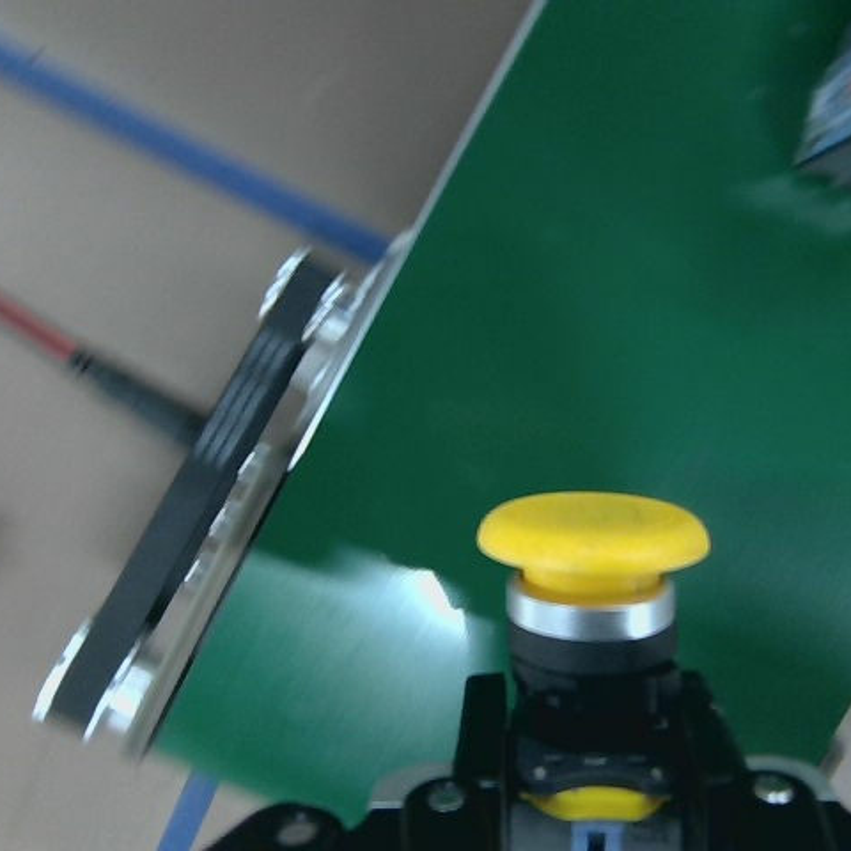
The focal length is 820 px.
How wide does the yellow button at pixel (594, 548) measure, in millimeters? My estimate is 18 millimeters.
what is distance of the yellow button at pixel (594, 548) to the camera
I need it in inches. Roughly 5.0 inches.
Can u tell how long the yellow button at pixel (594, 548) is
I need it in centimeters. 3.8 centimeters.
